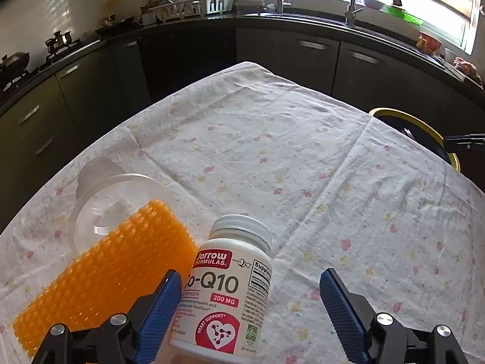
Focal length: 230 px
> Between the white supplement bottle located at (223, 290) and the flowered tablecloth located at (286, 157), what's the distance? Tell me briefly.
I'd say 16.3 cm.
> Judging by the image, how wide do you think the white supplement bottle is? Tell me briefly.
About 4.2 cm across.
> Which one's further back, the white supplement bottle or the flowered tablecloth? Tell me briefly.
The flowered tablecloth, by depth.
